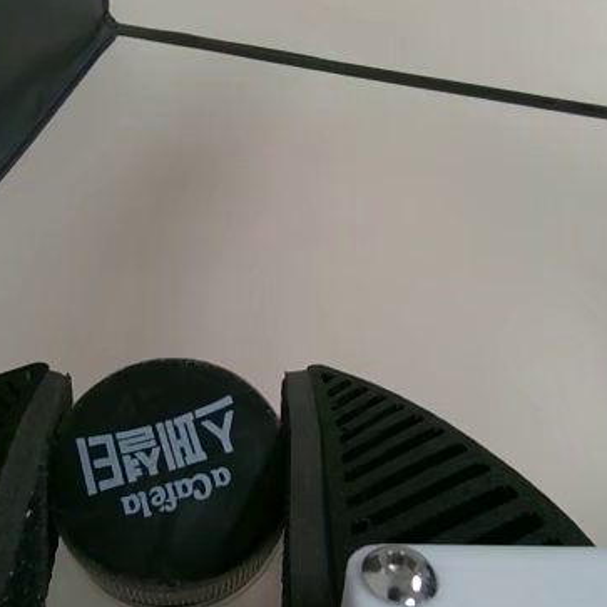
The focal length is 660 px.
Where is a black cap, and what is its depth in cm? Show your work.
Location: (168, 477)
Edges: (168, 360), (168, 606)
Size in the image = 606 - 360 = 246 px
Real size ≈ 4.0 cm
Distance from the camera = focal length * real size / size in the image = 660 * 4.0 / 246 = 10.7 cm
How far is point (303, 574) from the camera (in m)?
0.077
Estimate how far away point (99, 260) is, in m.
0.379
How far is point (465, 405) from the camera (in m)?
0.319
